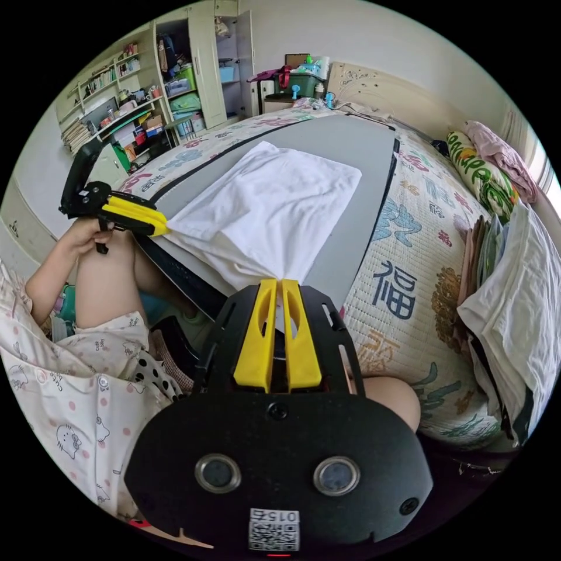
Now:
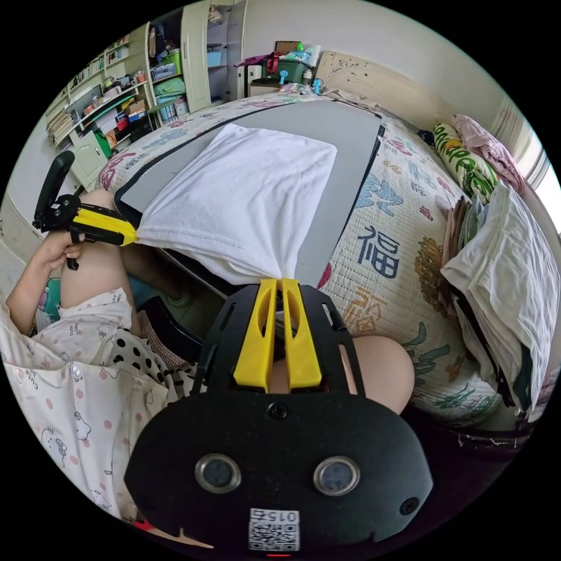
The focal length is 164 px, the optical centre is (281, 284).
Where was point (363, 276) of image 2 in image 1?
[376, 318]
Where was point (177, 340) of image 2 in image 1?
[191, 365]
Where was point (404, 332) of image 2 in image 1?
[414, 372]
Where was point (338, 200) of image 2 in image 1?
[354, 234]
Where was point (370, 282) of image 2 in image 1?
[383, 325]
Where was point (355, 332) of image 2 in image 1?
[364, 372]
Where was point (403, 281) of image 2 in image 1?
[418, 321]
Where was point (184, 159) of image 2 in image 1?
[198, 186]
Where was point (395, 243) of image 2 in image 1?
[413, 278]
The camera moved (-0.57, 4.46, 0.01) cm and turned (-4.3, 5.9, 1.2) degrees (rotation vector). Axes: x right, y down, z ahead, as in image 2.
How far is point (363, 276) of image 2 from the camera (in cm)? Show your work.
Same point in image 1: (376, 318)
Lens distortion: too large to triangulate
Depth ≈ 24.1 cm
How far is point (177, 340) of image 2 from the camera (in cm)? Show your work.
Same point in image 1: (191, 365)
Lens distortion: too large to triangulate
Depth ≈ 33.5 cm
